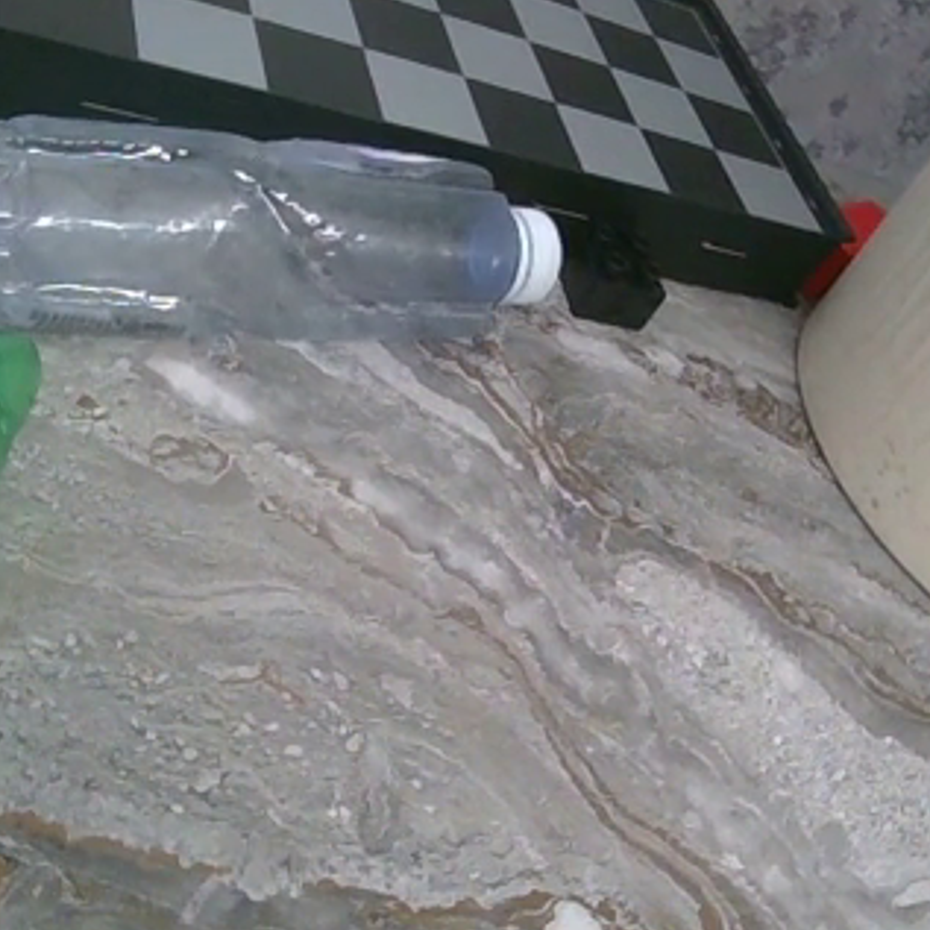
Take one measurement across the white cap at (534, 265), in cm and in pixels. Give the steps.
True size ≈ 3.0 cm
Edges: (529, 304), (541, 213)
Size in the image = √((541 − 529)² + (304 − 213)²) = 92 px
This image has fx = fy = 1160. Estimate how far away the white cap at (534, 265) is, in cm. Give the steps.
Depth = focal length × true size ÷ size in the image = 1160 × 3.0 ÷ 92 = 37.8 cm
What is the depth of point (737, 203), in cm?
45.7
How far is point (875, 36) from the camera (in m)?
0.617
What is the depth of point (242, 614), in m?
0.288
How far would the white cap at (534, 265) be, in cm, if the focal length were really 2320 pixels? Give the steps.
Depth = focal length × true size ÷ size in the image = 2320 × 3.0 ÷ 92 = 75.7 cm
